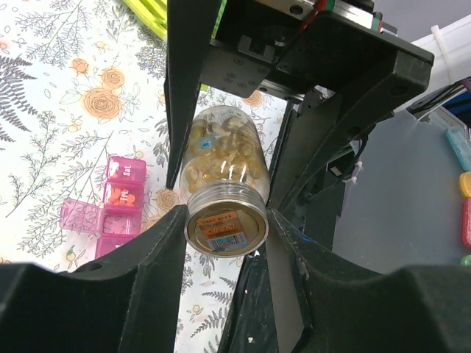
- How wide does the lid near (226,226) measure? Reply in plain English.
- The span of the lid near (226,226) from edge to edge is 3.6 cm.
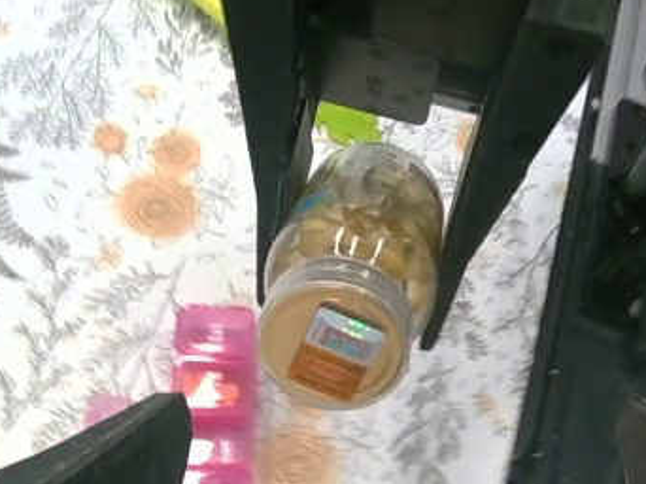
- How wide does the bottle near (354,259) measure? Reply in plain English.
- The span of the bottle near (354,259) from edge to edge is 4.9 cm.
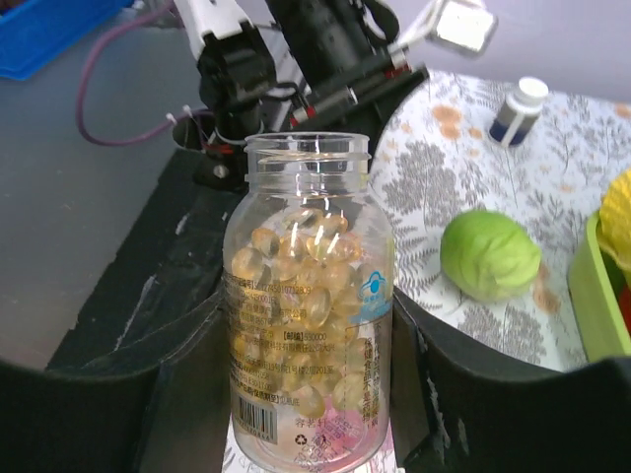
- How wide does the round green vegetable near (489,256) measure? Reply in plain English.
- The span of the round green vegetable near (489,256) from edge to edge is 9.3 cm.
